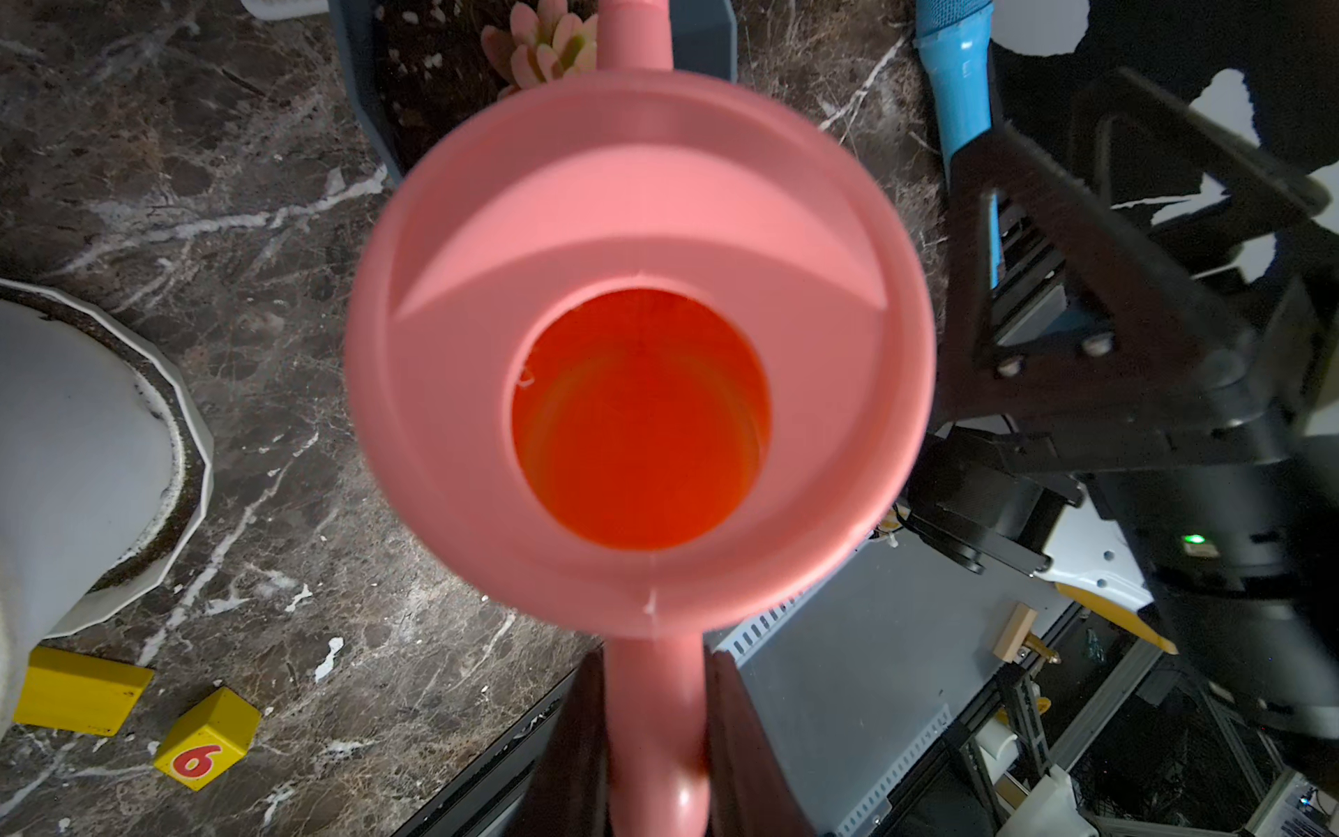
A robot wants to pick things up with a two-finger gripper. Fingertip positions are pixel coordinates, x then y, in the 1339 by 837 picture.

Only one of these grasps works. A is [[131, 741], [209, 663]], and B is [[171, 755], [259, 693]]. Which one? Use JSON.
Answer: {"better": "B", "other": "slips"}

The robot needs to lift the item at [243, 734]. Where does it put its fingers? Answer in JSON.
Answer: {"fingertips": [[193, 691], [256, 741]]}

